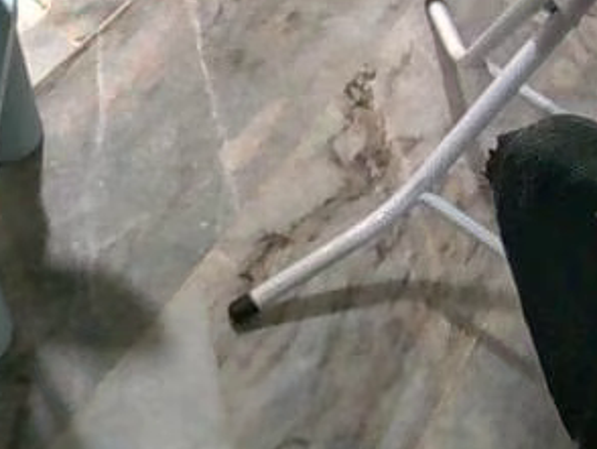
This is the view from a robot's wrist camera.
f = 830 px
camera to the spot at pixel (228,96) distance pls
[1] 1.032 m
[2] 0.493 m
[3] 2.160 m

1

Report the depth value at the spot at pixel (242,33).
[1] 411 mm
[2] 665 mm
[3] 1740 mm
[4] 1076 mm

4

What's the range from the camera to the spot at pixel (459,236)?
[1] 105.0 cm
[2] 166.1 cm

1

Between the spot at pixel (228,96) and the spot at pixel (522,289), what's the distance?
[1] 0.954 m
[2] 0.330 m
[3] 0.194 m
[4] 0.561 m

1

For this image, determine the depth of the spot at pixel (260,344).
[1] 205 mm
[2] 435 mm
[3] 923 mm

3

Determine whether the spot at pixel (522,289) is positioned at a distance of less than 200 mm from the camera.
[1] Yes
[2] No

1

